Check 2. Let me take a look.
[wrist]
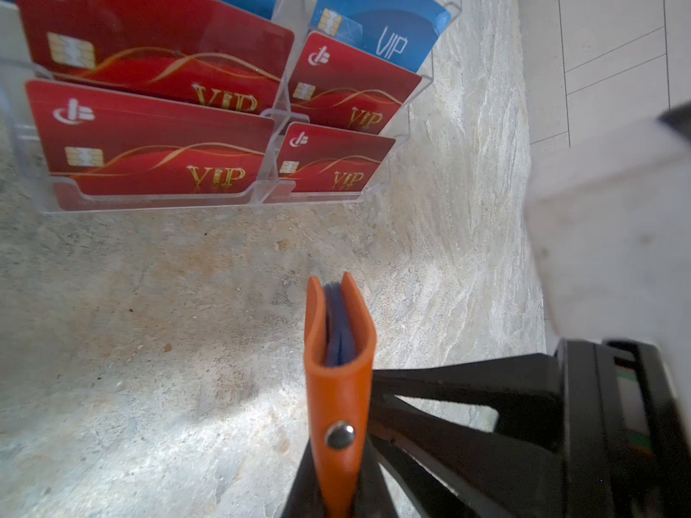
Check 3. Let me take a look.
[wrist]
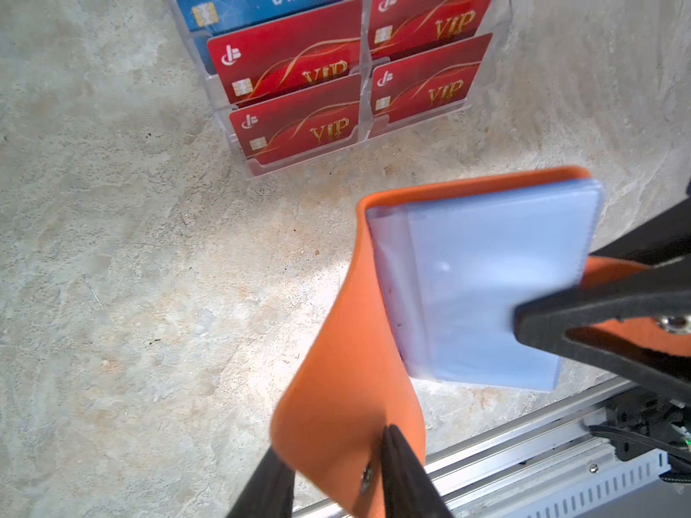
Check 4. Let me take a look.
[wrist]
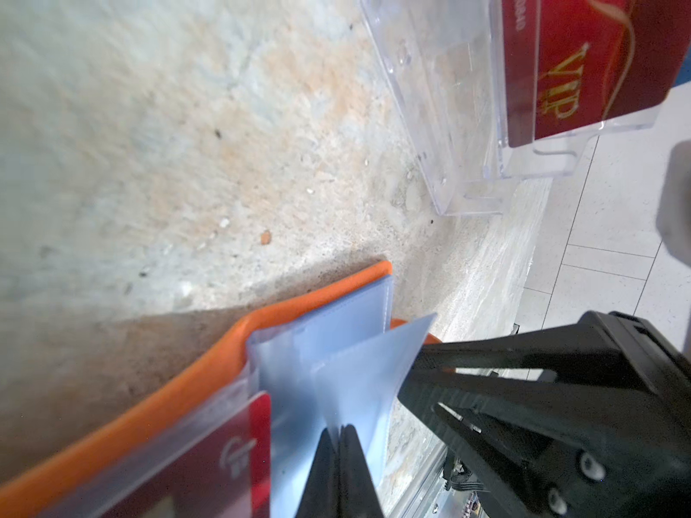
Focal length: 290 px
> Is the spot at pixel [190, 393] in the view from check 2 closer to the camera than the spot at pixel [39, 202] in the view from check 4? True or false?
false
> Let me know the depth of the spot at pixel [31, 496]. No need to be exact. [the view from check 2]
11 centimeters
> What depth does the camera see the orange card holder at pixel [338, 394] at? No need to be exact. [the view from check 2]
6 centimeters
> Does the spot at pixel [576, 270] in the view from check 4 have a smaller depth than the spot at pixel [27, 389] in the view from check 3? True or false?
false
